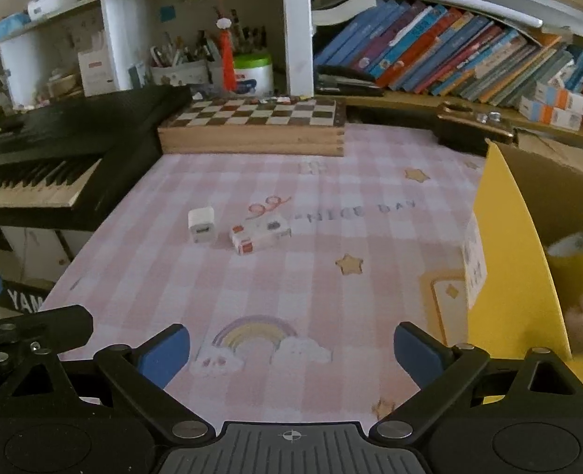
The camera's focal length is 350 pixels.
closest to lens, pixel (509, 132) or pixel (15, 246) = pixel (509, 132)
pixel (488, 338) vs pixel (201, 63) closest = pixel (488, 338)
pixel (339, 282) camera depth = 305 millimetres
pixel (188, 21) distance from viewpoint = 763 millimetres
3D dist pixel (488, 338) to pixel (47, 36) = 1265 millimetres
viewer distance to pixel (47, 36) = 757 millimetres
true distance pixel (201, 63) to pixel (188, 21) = 176 millimetres
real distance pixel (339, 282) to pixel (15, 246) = 1356 millimetres
